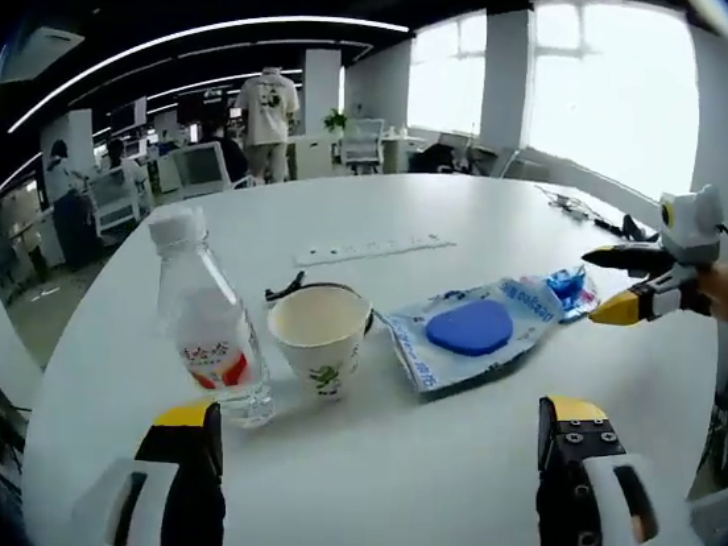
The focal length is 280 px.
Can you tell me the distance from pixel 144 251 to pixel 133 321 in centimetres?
26.4

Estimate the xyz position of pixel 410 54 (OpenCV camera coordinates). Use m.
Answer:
(0.713, -3.515, 3.422)

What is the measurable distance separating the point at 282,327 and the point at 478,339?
19.0 cm

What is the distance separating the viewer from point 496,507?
0.131 metres

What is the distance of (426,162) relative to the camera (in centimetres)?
246.2

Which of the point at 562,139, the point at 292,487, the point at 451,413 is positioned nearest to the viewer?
the point at 292,487

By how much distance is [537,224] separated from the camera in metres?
0.643

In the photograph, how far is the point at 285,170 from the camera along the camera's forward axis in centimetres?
265.6

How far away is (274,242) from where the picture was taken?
0.487 meters

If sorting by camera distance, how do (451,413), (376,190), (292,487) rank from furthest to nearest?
(376,190), (451,413), (292,487)

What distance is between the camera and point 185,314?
0.126 m

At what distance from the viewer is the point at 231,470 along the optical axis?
155mm

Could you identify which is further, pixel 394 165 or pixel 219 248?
pixel 394 165

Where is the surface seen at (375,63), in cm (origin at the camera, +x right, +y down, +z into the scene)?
(18.6, -414.6, 439.0)

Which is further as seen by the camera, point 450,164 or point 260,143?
point 450,164

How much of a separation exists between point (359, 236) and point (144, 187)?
2940 millimetres

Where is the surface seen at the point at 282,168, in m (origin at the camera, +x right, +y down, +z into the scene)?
(-0.801, -1.038, 2.543)

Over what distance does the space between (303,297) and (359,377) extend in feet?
0.304

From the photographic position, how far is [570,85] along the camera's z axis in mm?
1523

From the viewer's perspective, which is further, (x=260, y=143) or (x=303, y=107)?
(x=303, y=107)

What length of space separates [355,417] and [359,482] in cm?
5.8

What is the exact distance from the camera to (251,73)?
13.815ft

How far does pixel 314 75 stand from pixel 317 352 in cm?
584.9
